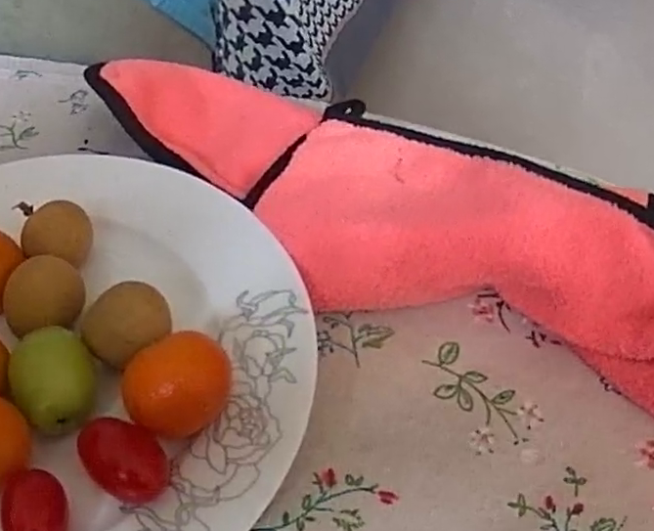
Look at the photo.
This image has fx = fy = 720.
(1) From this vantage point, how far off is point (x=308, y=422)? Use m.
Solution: 0.207
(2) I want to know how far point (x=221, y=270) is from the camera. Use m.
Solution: 0.254
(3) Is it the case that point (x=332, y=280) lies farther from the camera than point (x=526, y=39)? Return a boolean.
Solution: false
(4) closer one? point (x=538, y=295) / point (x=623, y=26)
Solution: point (x=538, y=295)
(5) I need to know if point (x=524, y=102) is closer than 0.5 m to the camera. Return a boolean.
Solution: false
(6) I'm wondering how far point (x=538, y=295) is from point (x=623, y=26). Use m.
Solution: 1.159
